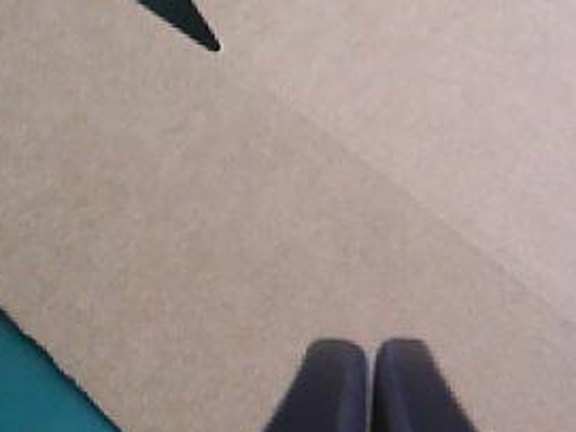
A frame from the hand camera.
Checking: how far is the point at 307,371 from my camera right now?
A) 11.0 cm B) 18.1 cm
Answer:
A) 11.0 cm
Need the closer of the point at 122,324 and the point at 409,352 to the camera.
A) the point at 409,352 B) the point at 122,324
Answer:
A) the point at 409,352
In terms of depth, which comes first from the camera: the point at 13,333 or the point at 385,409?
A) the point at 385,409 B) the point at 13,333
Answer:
A) the point at 385,409
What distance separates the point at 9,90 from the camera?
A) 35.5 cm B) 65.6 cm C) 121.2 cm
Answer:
A) 35.5 cm
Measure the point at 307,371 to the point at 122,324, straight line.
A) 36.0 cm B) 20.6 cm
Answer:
B) 20.6 cm
